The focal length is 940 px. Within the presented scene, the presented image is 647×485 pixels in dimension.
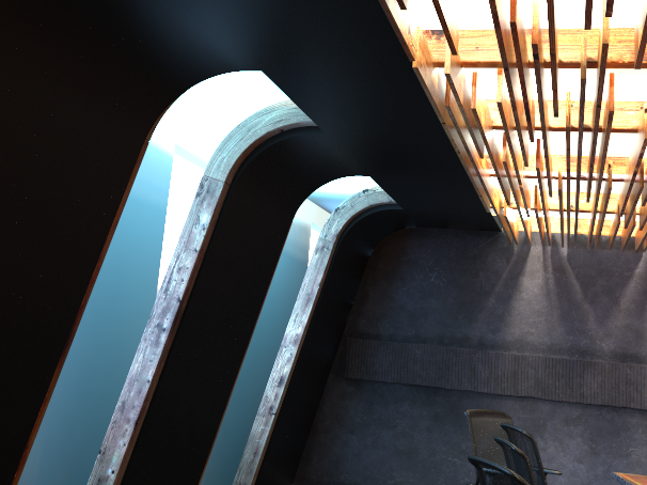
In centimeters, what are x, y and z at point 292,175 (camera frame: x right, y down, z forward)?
(-25, -52, 737)

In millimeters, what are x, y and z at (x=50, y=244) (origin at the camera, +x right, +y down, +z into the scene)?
(-1348, 9, 4623)

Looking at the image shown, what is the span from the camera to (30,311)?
4667 mm

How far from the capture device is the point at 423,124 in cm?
596

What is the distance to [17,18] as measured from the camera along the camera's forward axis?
371cm

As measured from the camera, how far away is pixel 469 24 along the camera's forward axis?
5.55 metres

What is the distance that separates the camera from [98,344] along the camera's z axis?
7390 mm

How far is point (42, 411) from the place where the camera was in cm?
517

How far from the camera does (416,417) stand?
10.9 meters

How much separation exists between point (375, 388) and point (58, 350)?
6.40m

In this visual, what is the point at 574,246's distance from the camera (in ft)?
34.4

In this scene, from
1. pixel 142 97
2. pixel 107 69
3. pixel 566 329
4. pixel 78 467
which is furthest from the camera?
pixel 566 329

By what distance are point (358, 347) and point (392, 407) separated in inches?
29.5

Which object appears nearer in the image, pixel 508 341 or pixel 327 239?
pixel 327 239

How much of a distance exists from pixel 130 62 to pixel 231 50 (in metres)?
0.52

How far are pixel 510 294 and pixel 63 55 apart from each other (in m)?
7.59

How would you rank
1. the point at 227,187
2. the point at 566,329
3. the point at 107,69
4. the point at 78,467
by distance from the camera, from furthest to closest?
the point at 566,329
the point at 78,467
the point at 227,187
the point at 107,69

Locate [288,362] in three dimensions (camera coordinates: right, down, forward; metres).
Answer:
(-0.35, 1.18, 9.63)

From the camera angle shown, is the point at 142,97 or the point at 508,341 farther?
the point at 508,341

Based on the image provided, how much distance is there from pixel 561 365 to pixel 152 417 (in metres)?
5.46

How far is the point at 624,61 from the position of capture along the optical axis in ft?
15.0

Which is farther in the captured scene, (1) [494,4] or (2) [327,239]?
(2) [327,239]

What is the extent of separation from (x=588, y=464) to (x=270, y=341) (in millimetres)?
3816
